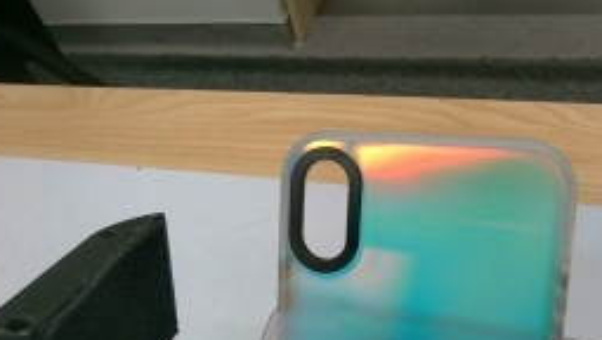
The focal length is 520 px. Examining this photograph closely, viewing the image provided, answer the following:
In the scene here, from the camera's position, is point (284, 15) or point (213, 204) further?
point (284, 15)

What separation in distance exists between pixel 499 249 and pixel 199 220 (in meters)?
0.191

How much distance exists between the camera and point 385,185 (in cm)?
12.6

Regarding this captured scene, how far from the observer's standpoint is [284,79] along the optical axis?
143.1 cm

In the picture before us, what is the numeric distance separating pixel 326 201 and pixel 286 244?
0.134m

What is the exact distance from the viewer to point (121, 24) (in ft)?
5.373

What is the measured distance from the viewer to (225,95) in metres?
0.387

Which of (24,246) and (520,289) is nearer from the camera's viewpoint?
(520,289)

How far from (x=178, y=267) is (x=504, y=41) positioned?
4.233 feet

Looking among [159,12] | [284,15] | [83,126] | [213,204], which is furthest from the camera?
[159,12]

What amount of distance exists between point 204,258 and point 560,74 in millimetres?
1201

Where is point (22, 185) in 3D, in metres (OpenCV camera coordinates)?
(-0.170, 0.010, 0.333)

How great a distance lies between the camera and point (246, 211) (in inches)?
10.92

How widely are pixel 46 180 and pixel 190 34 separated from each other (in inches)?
52.55

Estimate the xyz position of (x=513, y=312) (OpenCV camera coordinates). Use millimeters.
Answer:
(51, 35, 118)

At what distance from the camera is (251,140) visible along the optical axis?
348mm

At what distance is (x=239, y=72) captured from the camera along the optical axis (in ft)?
4.902

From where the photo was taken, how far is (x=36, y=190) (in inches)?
12.87

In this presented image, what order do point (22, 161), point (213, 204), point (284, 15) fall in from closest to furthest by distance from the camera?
point (213, 204) → point (22, 161) → point (284, 15)

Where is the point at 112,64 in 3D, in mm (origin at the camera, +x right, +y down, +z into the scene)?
(-567, -316, 1644)

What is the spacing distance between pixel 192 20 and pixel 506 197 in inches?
60.71

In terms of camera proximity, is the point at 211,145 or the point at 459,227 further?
the point at 211,145

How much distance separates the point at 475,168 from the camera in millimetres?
119
